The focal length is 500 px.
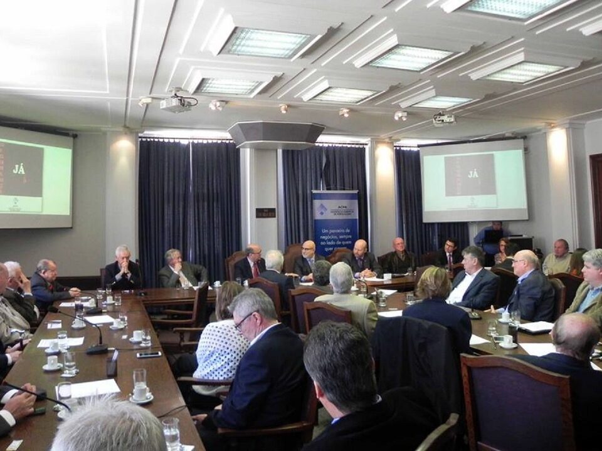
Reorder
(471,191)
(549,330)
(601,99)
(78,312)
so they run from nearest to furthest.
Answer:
(549,330)
(78,312)
(601,99)
(471,191)

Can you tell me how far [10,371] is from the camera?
2.69 metres

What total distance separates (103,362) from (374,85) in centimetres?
401

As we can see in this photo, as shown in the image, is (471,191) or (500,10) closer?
(500,10)

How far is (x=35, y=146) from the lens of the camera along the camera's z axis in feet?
21.9

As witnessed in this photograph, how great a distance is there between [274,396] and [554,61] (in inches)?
170

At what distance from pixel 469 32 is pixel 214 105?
121 inches

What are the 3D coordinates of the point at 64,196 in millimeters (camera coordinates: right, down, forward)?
(-3404, -411, 7156)

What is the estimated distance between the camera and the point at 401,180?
9.62 meters

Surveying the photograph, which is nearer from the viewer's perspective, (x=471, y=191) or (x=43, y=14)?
(x=43, y=14)

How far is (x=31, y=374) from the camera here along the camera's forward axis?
8.60 feet

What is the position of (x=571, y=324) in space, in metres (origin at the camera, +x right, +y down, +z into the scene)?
(1.13, 0.41, 2.07)

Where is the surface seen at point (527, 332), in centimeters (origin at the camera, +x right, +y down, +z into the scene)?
(149, 71, 327)

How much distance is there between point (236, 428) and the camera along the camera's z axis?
7.39 feet

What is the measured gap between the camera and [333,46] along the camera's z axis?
170 inches

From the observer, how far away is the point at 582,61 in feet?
16.0

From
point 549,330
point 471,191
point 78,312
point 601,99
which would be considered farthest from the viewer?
point 471,191

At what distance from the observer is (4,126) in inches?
250

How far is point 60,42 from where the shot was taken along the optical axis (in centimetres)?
401

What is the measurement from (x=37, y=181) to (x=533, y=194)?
8.03 metres

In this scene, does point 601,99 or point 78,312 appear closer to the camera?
point 78,312

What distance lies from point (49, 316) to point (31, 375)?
6.27 ft

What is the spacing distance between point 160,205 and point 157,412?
630cm
